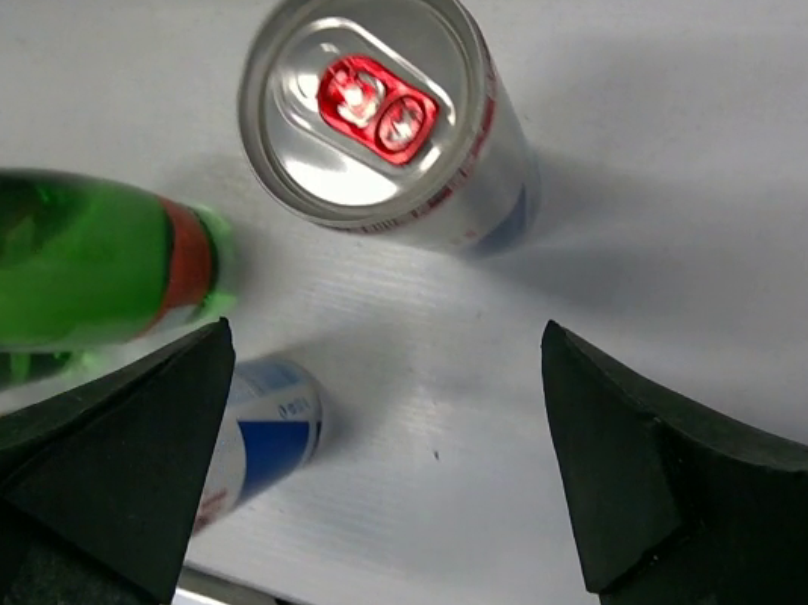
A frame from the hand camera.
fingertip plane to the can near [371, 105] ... 14 millimetres
